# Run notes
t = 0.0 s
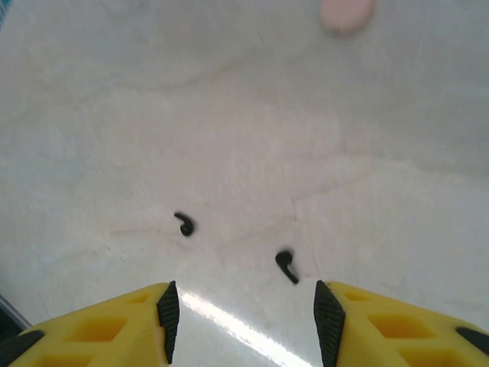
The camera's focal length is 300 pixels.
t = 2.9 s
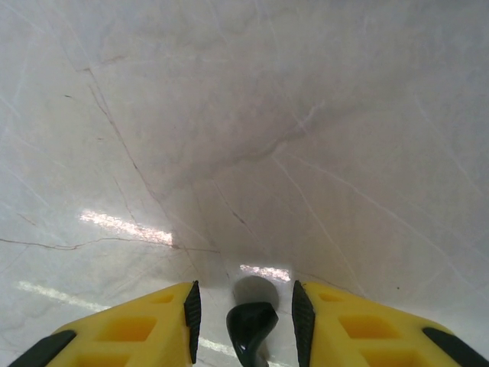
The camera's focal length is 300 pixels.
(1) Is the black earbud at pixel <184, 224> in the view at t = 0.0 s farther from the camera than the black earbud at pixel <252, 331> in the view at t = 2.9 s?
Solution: yes
